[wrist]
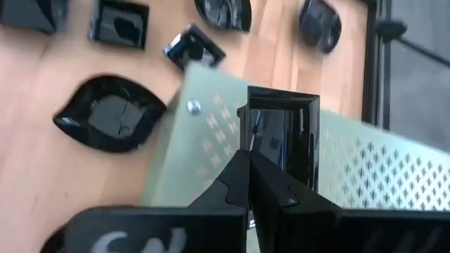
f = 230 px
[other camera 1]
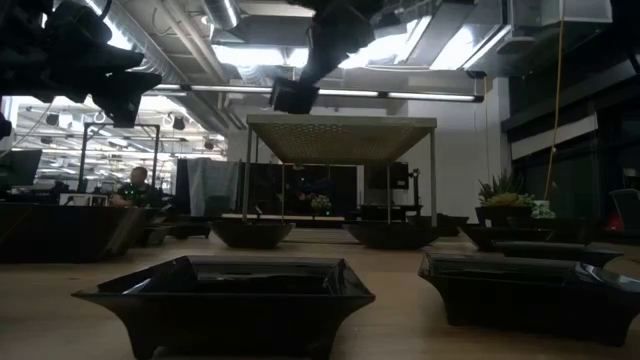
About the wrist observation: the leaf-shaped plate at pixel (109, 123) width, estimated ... 89 millimeters
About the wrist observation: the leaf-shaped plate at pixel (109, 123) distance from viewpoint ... 250 millimeters
